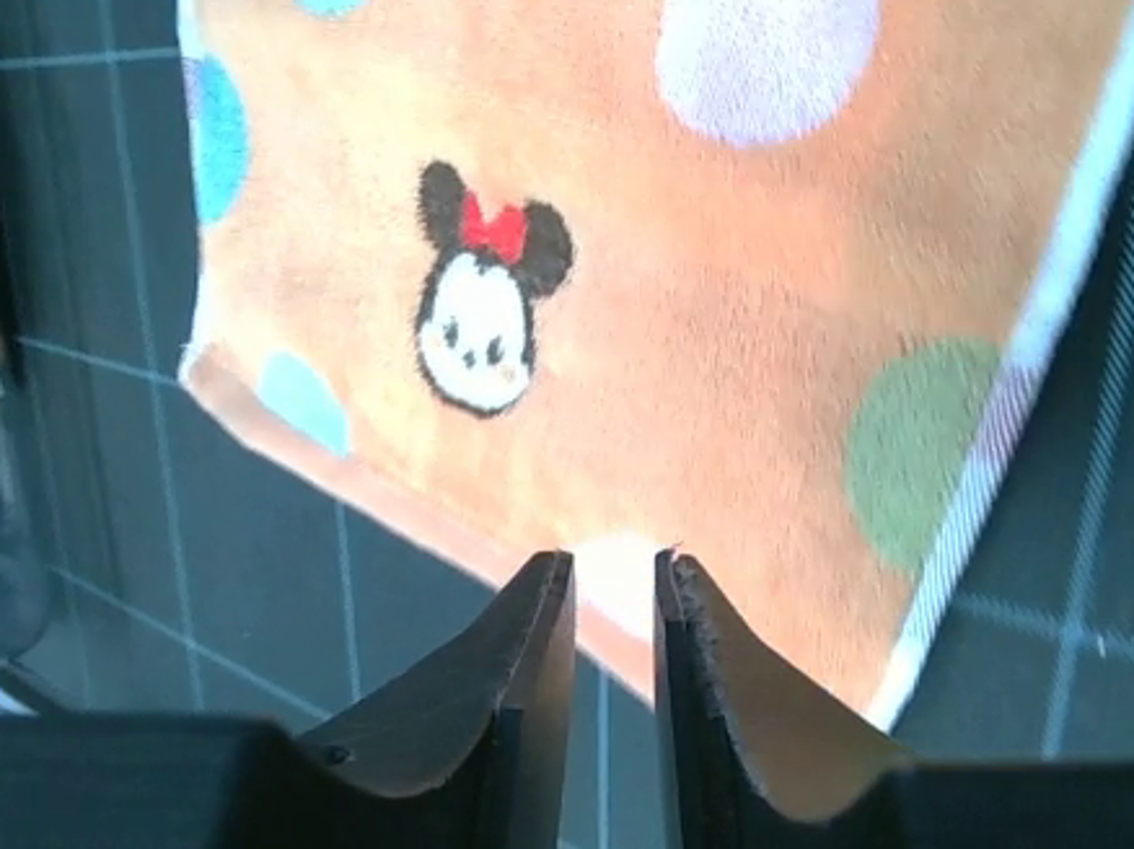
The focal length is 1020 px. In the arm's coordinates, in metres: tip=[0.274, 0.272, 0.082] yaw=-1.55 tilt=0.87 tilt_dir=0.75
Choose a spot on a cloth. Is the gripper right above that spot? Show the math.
Cloth: at (656, 187)
Spot straight below the gripper: (820, 483)
Error right in the image ~ -0.038 m
Error up in the image ~ 0.056 m
Image right, in the arm's axes = (cos(yaw), sin(yaw)) = (cos(-1.55), sin(-1.55)) = (0.021, -1.000)
Image up, in the arm's axes = (-sin(yaw), cos(yaw)) = (1.000, 0.021)
Move = error right * image right + error up * image up = -0.038 * (0.021, -1.000) + 0.056 * (1.000, 0.021) = (0.055, 0.039) m
New position = tip + move = (0.274, 0.272) + (0.055, 0.039) = (0.329, 0.311) m
Length of the move = sqrt(0.055**2 + 0.039**2) = 0.067 m
Lined up (within 0.02 m)? 0.067 >= 0.02, so no
